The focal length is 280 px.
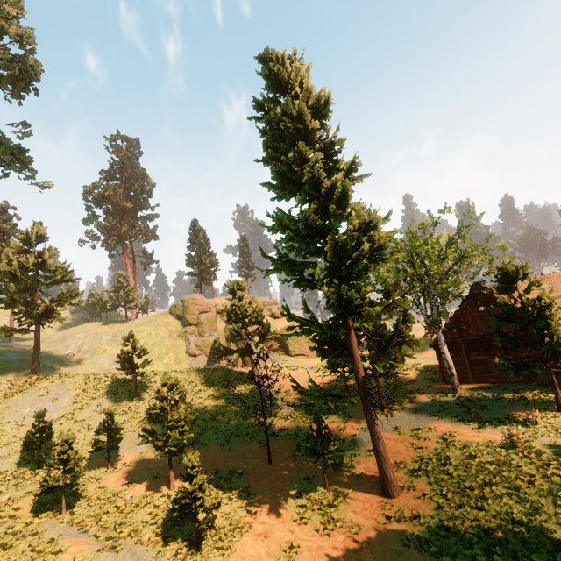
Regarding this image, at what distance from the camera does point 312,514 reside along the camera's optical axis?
1296cm

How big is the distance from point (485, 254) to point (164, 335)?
3977cm

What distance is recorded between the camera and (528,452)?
1305 centimetres

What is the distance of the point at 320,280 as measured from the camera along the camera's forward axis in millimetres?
13039

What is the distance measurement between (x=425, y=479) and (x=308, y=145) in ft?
58.6

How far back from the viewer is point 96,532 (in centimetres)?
1227

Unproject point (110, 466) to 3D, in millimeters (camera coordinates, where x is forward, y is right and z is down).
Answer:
(18188, -11055, 12078)

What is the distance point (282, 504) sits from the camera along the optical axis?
1391 centimetres

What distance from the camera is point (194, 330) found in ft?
135

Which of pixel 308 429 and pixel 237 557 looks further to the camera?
pixel 308 429

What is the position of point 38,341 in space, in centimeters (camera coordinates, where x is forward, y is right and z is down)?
(3069, -2652, 666)

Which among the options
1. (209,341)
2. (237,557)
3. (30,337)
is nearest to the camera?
(237,557)

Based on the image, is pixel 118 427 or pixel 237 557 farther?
pixel 118 427

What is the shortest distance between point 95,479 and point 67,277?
2358 cm

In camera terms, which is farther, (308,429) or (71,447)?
(308,429)

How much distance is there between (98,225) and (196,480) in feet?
188

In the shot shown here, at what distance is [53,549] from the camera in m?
10.8

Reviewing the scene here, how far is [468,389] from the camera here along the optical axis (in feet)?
72.4

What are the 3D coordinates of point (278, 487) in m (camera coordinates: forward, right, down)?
(15.23, -0.12, 11.25)

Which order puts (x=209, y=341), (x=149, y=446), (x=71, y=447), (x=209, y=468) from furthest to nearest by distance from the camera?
(x=209, y=341), (x=149, y=446), (x=209, y=468), (x=71, y=447)

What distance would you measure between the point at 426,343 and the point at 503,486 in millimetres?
35777

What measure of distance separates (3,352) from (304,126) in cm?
4374

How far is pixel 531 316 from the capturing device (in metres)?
15.7
